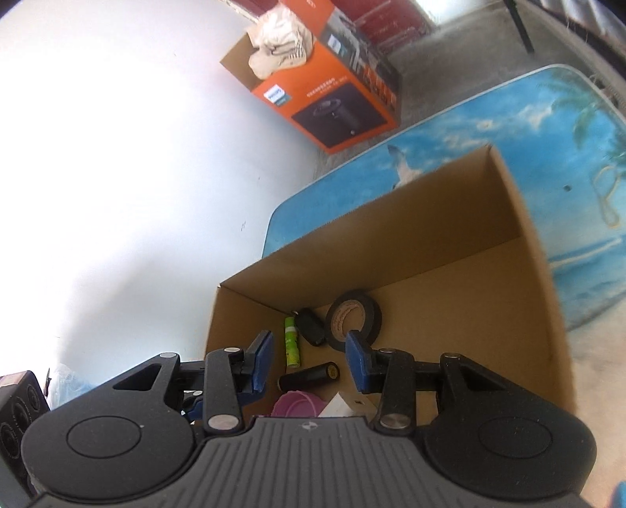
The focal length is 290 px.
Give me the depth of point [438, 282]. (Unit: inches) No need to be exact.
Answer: approx. 9 inches
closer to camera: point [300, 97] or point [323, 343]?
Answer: point [323, 343]
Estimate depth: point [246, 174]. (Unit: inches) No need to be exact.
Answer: approx. 44 inches
